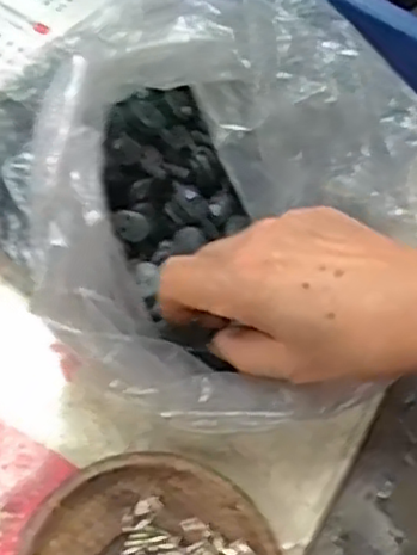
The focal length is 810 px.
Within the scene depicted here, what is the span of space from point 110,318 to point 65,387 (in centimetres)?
5.9

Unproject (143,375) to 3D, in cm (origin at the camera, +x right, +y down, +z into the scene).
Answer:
(-2.8, 4.2, 35.3)

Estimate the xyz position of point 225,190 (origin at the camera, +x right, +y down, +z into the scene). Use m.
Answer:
(0.009, -0.045, 0.415)

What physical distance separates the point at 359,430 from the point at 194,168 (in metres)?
0.15

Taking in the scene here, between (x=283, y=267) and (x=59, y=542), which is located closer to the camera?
(x=283, y=267)

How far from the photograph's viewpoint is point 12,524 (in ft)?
1.24

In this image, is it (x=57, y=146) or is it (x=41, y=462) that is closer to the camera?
(x=57, y=146)

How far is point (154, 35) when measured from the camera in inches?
14.62

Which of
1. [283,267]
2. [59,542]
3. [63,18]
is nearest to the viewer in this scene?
[283,267]

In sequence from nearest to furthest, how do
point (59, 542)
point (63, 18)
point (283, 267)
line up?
1. point (283, 267)
2. point (59, 542)
3. point (63, 18)

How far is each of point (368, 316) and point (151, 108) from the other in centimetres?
16.8

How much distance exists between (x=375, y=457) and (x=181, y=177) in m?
0.17

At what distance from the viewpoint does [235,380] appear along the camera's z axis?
0.36 m

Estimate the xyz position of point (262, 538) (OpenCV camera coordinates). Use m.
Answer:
(0.024, 0.114, 0.368)

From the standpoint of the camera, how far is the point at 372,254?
0.33 metres

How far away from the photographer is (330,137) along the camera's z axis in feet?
1.30

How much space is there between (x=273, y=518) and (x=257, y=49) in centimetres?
22.0

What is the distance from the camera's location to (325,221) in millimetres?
352

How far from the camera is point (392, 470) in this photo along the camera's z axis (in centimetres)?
39.6

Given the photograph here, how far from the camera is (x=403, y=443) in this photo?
405 mm

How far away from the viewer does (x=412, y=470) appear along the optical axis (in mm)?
398

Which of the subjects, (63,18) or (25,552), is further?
(63,18)
